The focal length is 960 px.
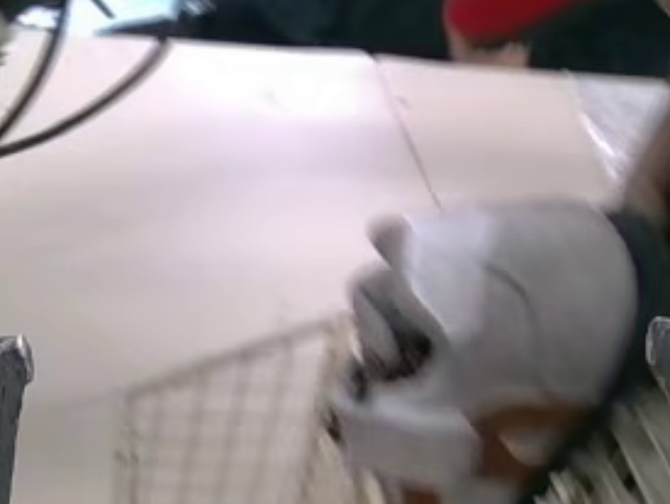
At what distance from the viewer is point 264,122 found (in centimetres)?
64.2

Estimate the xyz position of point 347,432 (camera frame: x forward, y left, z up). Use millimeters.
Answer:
(236, -3, -45)

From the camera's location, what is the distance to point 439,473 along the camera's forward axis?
225 mm

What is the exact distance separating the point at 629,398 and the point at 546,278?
41 millimetres

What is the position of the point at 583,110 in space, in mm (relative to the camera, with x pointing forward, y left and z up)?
(748, -189, 108)

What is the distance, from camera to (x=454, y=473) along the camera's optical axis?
225 mm

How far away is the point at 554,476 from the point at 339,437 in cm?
5.6

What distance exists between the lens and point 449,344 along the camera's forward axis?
0.693 feet

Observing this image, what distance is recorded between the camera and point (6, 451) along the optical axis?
0.093 metres

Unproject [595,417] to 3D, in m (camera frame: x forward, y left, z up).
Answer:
(0.229, -0.062, -0.040)

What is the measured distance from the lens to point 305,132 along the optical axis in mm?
641

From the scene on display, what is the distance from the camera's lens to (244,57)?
71.1 cm

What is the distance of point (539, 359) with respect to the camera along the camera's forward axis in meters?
0.215

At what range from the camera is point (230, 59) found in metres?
0.703
